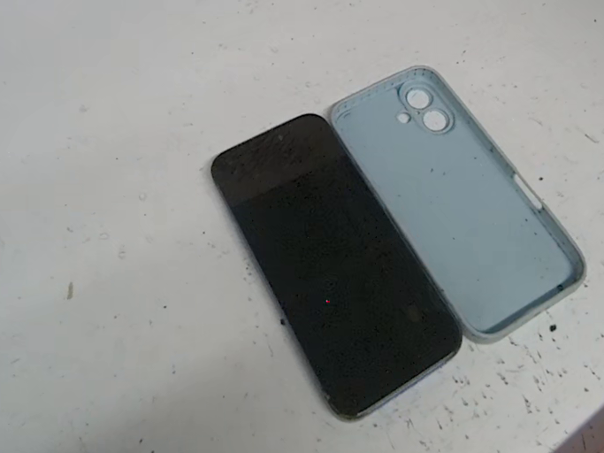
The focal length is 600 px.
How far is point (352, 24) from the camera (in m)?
0.396
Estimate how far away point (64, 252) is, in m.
0.303
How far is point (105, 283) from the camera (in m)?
0.295
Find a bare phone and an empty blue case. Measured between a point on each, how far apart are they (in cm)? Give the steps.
Bare phone: pixel (333, 267), depth ≈ 29.8 cm
Empty blue case: pixel (462, 203), depth ≈ 32.7 cm
Offset in the image plane ≈ 7.6 cm
Depth offset = 32.7 - 29.8 = 2.9 cm
Distance = sqrt(offset in the image plane^2 + depth offset^2) = sqrt(7.6^2 + 2.9^2) = 8.1 cm
